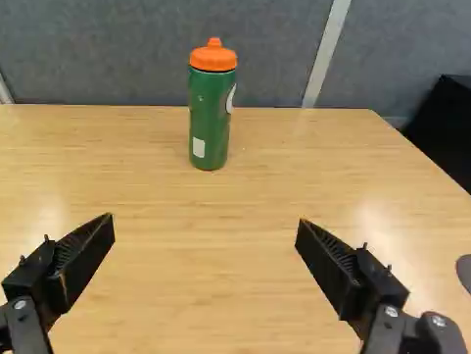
(1) camera to the green bottle seen at 208,116 distance pls
Roughly is fine. Use a full sentence.
Solution: The green bottle seen at 208,116 is at a depth of 0.37 m.
(2) Give me the longest visible dimension of the green bottle seen at 208,116. Roughly is fine. Use a full sentence.
Solution: The object referred to as the green bottle seen at 208,116 is roughly 0.21 m long.
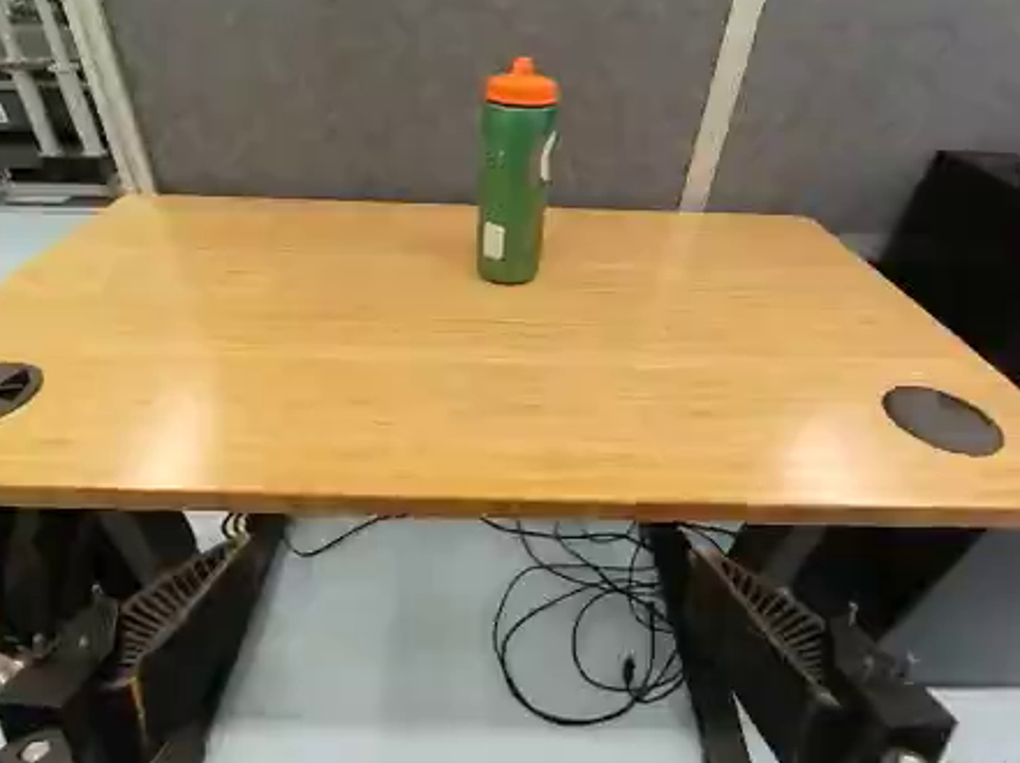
(3) camera to the desk seen at 405,375 distance pls
Roughly is fine. Use a full sentence.
Solution: The desk seen at 405,375 is at a depth of 0.50 m.
